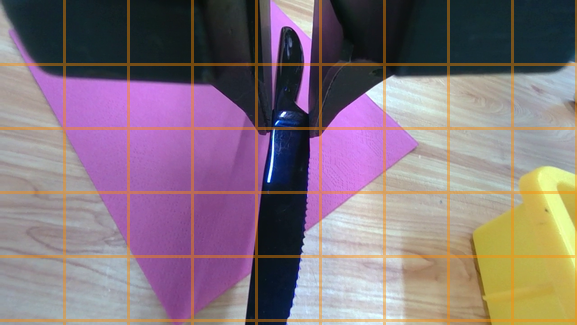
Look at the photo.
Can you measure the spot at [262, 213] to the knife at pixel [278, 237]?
0.4 inches

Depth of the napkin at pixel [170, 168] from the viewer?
6.2 inches

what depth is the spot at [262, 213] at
4.5 inches

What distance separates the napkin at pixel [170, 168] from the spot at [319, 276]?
3.9 inches

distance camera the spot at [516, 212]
6.3 inches

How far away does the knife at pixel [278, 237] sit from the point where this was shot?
4.4 inches

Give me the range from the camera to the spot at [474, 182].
8.9 inches

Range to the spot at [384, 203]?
7.4 inches

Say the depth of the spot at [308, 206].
6.7 inches

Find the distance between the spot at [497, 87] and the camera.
12.8 inches

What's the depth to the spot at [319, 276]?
5.9 inches

